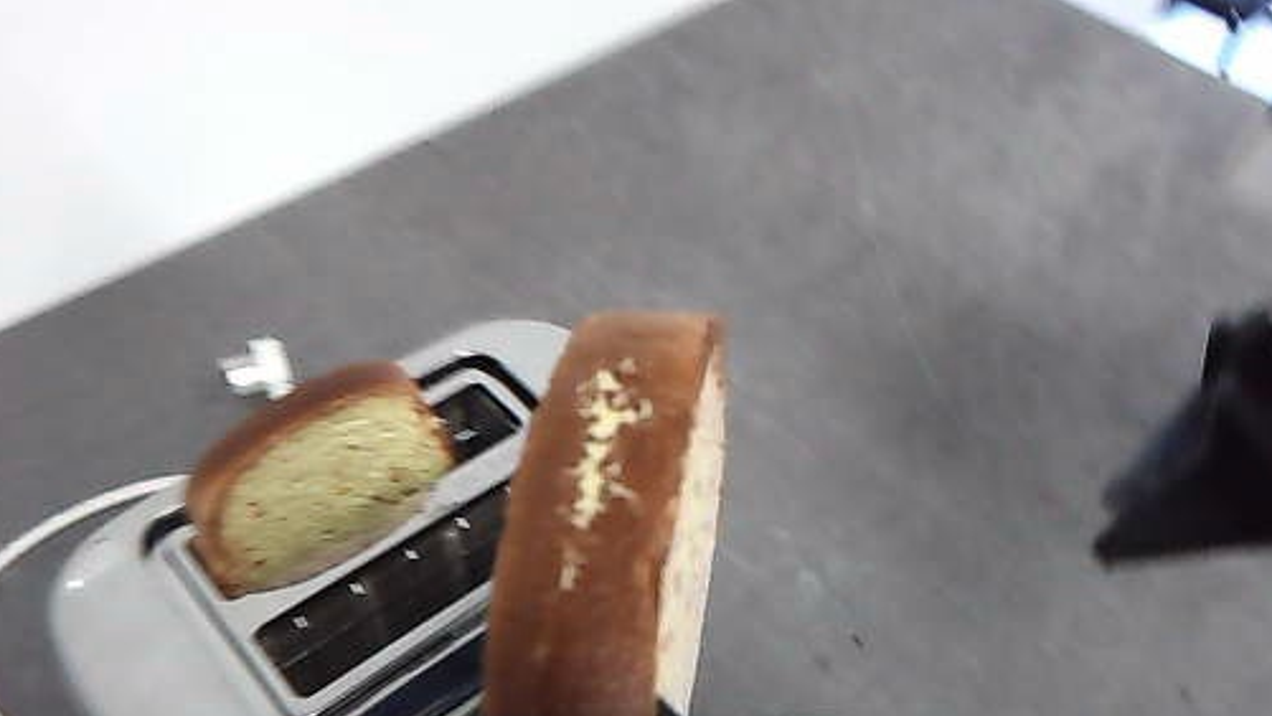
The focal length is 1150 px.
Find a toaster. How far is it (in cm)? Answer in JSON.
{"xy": [265, 714], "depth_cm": 40.2}
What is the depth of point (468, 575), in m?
0.44
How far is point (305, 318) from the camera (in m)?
0.79
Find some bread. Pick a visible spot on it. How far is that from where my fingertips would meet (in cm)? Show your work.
Where the fingertips would meet: pixel (569, 714), depth ≈ 13.3 cm
Bread: pixel (344, 455), depth ≈ 44.2 cm
Ahead = object depth - fingertip depth = 44.2 - 13.3 = 30.9 cm
Right of the fingertips ≈ -8.7 cm
Down from the fingertips ≈ -3.7 cm
Total distance = √(ahead² + right² + down²) = √(30.9² + (-8.7)² + (-3.7)²) = 32.3 cm
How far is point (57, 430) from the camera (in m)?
0.73
